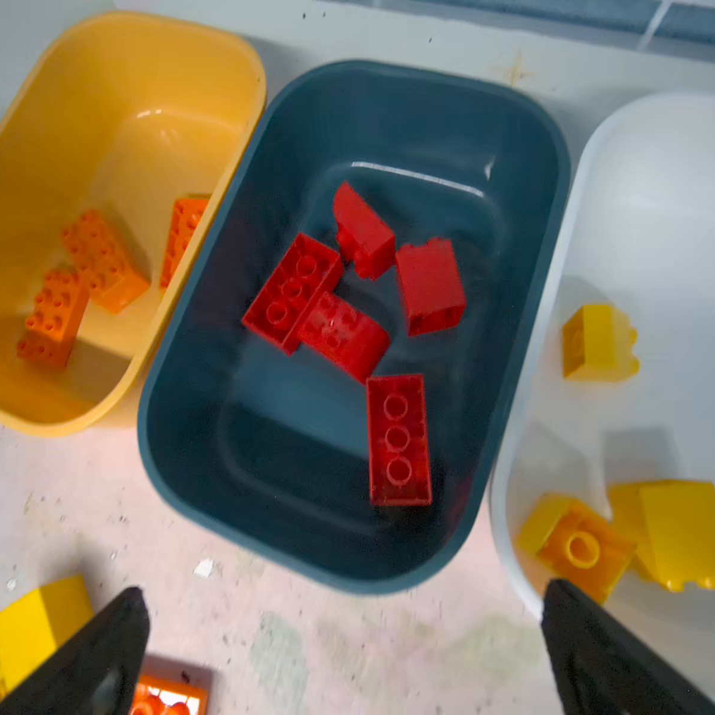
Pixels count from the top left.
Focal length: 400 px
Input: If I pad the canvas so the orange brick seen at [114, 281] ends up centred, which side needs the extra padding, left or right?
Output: Left.
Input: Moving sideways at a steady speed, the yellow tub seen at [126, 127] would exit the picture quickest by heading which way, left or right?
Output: Left.
